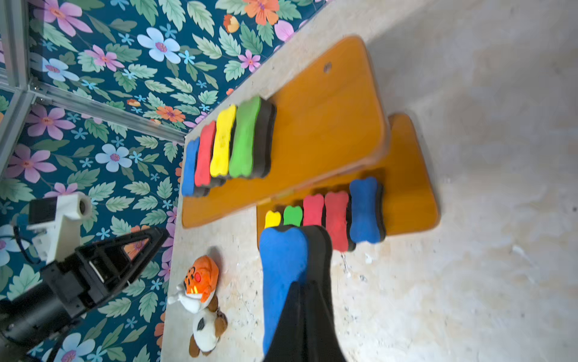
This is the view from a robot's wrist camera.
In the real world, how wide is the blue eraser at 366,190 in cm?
around 3.5 cm
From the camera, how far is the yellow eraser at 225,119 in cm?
around 21.4 cm
